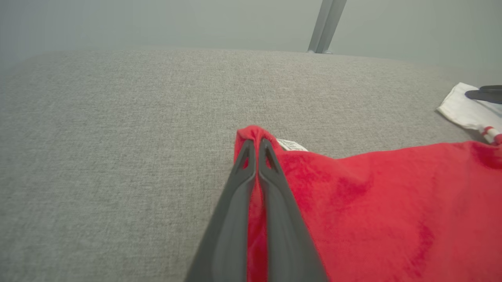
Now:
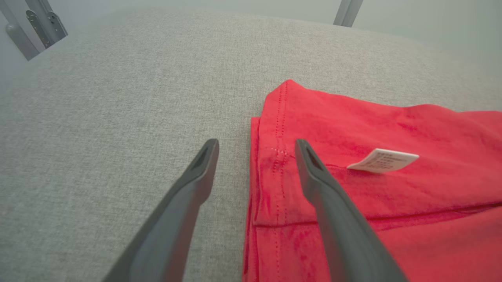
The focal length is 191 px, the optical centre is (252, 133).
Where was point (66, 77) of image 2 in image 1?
out of view
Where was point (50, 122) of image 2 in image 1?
out of view
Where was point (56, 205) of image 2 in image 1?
out of view
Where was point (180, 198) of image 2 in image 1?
moved
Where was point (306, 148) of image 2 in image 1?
moved
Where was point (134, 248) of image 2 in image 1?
on the gripper
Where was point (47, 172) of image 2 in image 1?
out of view
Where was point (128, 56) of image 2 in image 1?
out of view
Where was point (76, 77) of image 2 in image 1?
out of view
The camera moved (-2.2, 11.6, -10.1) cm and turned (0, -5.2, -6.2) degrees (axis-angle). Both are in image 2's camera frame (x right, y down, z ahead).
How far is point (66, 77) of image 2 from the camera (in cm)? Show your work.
Match in image 1: out of view, so can't triangulate
Depth ≈ 18.8 cm
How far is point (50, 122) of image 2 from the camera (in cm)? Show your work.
Match in image 1: out of view, so can't triangulate
Depth ≈ 15.0 cm
